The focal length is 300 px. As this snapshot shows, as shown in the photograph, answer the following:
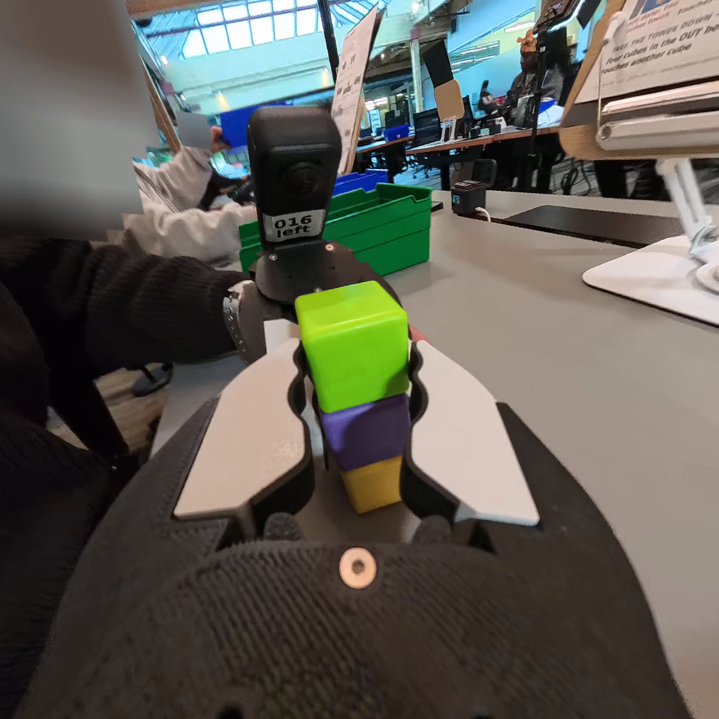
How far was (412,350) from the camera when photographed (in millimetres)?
124

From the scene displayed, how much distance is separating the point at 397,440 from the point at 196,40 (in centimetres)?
754.8

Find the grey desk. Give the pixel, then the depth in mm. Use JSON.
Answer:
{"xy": [545, 350], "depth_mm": 264}

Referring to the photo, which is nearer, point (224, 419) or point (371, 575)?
point (371, 575)

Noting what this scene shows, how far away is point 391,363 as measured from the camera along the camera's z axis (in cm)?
12.5

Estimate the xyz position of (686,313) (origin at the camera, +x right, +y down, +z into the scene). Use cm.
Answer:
(27.9, -3.9, 25.7)

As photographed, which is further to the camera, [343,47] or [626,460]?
[343,47]

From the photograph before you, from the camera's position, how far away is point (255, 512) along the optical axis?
64mm

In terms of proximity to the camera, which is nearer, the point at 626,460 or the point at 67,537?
the point at 626,460

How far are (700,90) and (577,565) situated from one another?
31.9 centimetres

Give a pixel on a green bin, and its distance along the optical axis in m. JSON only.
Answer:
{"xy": [385, 233], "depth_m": 0.429}

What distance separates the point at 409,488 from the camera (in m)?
0.075

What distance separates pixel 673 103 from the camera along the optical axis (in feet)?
0.693

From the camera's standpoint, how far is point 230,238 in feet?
2.366

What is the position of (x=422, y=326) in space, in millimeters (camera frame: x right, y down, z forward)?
(71, -37, 337)

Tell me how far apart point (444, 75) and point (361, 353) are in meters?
3.029

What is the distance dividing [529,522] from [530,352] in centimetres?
23.8

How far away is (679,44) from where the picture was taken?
21.1 cm

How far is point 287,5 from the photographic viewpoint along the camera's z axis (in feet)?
15.840
